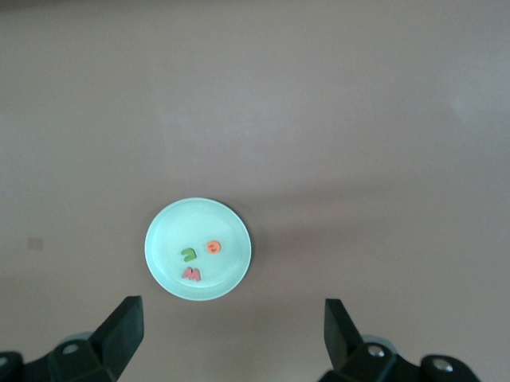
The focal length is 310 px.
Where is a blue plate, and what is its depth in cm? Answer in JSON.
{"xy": [197, 240], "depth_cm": 59.2}
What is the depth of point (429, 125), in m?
0.57
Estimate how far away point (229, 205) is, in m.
0.59
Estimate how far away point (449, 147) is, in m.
0.57
